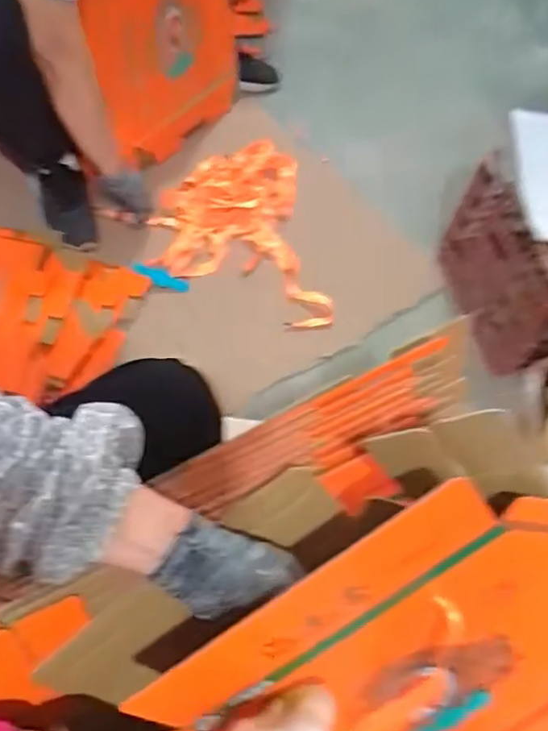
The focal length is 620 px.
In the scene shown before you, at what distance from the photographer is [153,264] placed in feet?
3.71

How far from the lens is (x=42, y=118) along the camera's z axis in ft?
3.48

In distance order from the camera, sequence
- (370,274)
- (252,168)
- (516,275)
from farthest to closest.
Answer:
(370,274) > (252,168) > (516,275)

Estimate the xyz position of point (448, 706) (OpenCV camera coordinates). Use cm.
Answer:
(15.0, 29.8, 54.8)

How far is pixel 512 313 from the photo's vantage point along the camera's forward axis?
1.06m

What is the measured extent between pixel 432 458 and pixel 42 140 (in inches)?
37.93

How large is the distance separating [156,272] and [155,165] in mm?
384

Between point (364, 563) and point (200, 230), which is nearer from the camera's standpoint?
point (364, 563)

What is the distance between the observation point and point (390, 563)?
0.40 metres

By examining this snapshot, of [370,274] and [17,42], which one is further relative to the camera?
[370,274]

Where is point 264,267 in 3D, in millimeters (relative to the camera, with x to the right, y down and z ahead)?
(-21, -181, 1147)

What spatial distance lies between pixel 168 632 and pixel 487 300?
2.750 ft

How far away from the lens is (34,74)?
1.00 metres

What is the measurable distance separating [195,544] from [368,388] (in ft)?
0.67

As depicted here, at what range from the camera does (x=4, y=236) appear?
1.06 m

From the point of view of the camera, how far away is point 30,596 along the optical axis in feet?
1.40

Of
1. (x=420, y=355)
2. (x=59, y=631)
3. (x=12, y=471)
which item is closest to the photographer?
(x=12, y=471)

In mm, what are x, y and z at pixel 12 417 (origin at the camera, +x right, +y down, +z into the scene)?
(-173, 34, 397)

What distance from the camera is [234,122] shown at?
1495 millimetres

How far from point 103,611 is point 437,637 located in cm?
25.6

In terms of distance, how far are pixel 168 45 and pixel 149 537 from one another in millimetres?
1081

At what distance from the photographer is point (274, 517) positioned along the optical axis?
1.570ft
